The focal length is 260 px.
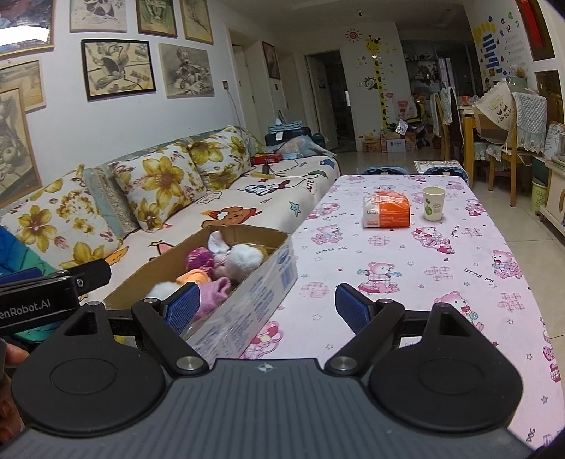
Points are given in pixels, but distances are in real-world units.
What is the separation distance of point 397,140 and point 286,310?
4.04 metres

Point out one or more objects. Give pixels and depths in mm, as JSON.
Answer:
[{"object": "tissue pack", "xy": [386, 212], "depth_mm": 609}, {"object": "open cardboard box", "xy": [268, 279], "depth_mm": 411}, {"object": "paper cup", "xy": [433, 204], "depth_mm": 589}, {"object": "bench", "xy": [405, 268], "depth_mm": 459}]

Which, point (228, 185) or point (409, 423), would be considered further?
point (228, 185)

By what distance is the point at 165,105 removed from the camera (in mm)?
1572

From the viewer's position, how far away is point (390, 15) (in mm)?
2670

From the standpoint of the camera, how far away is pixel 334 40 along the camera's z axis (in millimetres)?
3500

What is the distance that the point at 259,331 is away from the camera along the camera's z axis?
392 millimetres

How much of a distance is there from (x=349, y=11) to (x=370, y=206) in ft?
11.97

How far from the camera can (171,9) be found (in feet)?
4.74

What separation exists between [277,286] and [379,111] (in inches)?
166.49

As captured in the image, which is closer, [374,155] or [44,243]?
[44,243]

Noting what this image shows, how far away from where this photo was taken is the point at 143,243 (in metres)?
1.00

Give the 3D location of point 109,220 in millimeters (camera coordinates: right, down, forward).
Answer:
(-741, -9, 1078)

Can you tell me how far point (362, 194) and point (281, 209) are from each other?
37.2 cm

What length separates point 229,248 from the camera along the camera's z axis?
569 millimetres

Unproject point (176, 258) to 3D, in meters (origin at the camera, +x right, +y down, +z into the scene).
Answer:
(-0.182, 0.071, 0.503)

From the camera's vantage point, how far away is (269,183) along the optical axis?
5.300 ft

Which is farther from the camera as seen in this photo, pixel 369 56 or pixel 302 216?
pixel 369 56
